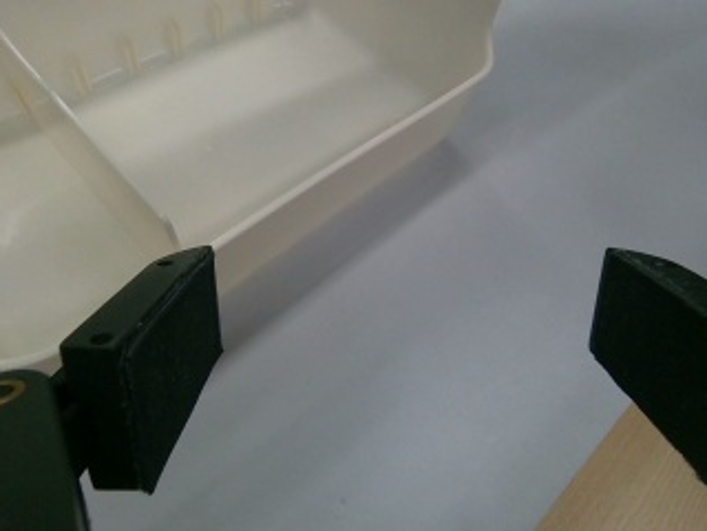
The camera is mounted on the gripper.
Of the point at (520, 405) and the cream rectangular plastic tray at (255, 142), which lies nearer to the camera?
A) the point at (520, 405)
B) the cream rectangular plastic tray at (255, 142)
A
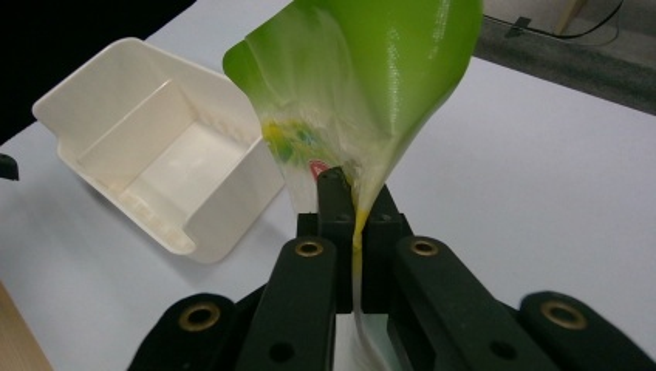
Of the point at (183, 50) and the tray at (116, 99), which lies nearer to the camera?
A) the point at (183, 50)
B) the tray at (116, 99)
B
